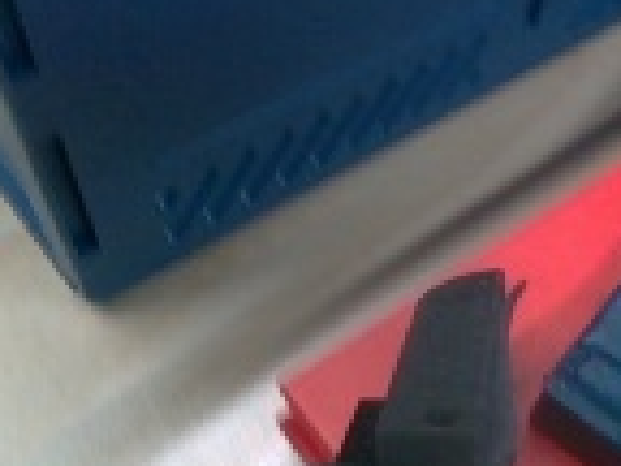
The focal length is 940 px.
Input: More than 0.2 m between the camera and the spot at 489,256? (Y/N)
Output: N.
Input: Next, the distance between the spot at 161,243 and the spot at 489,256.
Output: About 0.054 m apart.
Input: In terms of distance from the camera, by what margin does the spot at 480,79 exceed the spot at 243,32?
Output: My estimate is 0.045 m.
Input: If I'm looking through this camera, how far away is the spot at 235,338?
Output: Maybe 0.150 m.
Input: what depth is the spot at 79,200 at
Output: Around 0.133 m.
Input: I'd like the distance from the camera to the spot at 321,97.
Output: Close to 0.147 m.
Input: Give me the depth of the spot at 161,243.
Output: It's about 0.151 m away.
